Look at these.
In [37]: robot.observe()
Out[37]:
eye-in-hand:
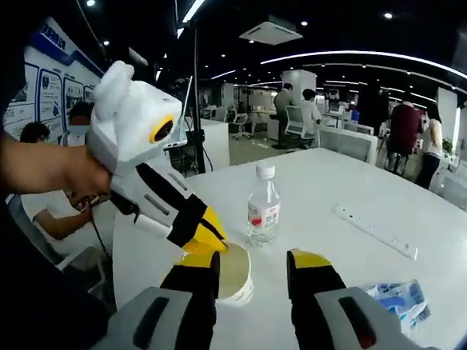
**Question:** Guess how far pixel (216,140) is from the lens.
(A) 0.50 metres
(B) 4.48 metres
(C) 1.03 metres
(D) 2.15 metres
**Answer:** (D) 2.15 metres

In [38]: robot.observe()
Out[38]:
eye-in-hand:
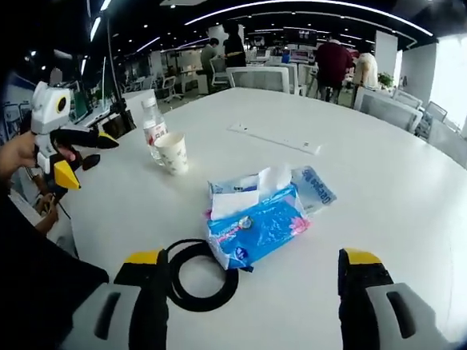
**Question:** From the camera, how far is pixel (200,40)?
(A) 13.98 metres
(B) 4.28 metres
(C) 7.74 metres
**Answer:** (B) 4.28 metres

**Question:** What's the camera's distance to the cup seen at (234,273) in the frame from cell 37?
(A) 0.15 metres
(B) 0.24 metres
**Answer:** (A) 0.15 metres

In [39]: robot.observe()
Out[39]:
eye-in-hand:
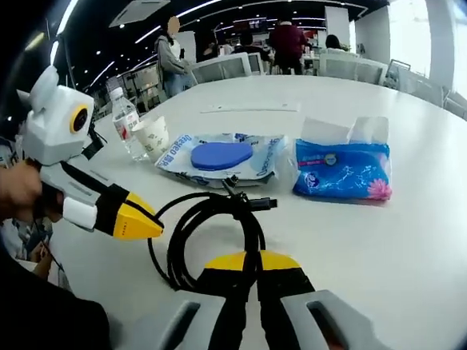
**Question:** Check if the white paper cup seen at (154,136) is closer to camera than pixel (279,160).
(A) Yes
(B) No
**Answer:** (B) No

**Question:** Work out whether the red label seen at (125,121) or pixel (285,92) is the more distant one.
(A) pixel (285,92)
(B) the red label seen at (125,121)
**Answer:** (A) pixel (285,92)

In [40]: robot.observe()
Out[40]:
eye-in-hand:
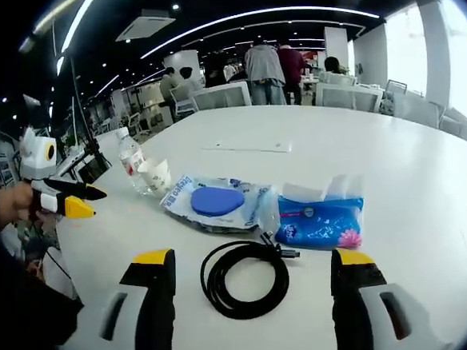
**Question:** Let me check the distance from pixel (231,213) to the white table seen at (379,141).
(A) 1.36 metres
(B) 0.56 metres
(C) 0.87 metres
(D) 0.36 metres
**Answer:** (B) 0.56 metres

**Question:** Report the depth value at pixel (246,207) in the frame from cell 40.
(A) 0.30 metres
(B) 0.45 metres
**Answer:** (A) 0.30 metres

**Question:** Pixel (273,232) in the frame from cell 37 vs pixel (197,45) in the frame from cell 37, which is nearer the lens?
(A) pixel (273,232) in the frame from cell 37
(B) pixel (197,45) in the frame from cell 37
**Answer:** (A) pixel (273,232) in the frame from cell 37

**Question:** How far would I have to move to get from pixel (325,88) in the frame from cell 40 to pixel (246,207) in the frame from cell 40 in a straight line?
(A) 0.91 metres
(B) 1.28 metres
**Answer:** (A) 0.91 metres

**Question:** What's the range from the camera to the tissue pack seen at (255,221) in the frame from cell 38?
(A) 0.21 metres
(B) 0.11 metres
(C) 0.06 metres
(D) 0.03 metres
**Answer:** (A) 0.21 metres

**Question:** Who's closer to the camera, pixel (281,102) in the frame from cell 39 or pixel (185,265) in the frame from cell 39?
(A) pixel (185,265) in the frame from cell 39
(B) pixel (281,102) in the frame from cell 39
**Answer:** (A) pixel (185,265) in the frame from cell 39

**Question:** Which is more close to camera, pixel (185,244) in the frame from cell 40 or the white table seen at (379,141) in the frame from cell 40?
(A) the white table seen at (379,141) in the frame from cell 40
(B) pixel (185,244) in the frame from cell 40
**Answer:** (B) pixel (185,244) in the frame from cell 40

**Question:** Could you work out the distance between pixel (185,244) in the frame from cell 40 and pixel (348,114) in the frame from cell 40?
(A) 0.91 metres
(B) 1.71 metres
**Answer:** (A) 0.91 metres

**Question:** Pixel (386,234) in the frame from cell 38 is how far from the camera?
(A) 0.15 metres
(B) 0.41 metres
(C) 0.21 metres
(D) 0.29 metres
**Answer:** (C) 0.21 metres

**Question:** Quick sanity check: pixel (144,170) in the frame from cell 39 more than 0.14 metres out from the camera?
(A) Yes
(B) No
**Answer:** (A) Yes

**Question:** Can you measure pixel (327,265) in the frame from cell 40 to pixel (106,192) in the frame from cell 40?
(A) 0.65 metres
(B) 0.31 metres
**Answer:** (A) 0.65 metres

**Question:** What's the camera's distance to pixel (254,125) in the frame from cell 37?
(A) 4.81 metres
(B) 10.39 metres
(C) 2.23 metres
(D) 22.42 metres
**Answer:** (A) 4.81 metres

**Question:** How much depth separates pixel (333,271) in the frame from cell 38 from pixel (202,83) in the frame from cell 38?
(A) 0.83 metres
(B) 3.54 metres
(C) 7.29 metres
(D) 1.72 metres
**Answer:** (B) 3.54 metres

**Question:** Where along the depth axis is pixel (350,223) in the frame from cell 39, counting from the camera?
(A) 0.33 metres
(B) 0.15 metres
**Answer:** (B) 0.15 metres

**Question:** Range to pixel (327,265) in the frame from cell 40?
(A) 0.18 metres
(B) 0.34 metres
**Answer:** (A) 0.18 metres

